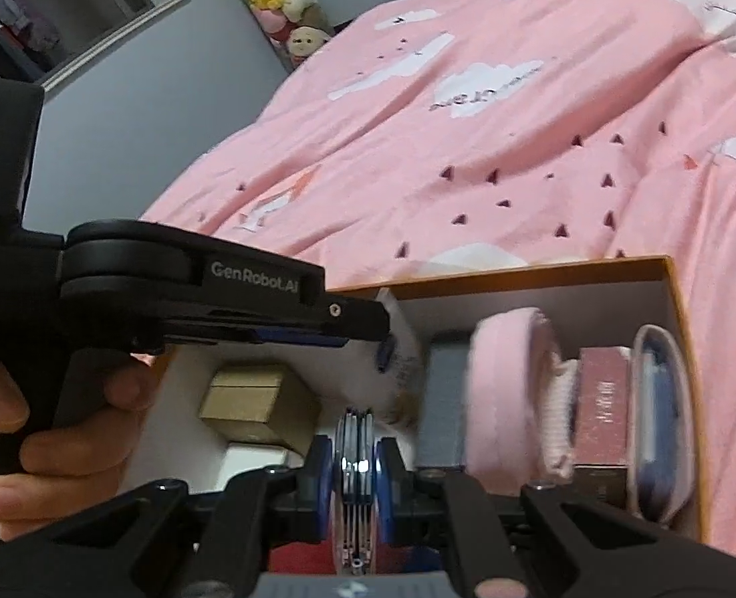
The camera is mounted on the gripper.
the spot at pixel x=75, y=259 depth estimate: 0.12m
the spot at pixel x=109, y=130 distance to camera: 1.41m
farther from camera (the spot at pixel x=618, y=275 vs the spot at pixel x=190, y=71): The spot at pixel x=190, y=71
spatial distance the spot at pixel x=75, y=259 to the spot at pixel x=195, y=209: 0.59m
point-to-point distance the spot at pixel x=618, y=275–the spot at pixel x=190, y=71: 1.86m
